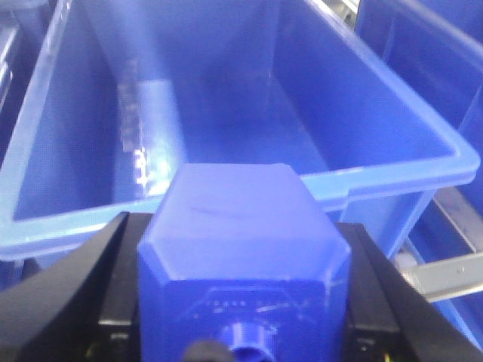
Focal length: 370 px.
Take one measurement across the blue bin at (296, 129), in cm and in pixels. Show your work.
Actual span ~ 36.1 cm
Edge pixels: (15, 129), (451, 129)
Span in the image = 451 - 15 = 436 px
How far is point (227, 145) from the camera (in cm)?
55.3
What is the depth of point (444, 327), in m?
0.069
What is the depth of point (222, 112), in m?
0.617
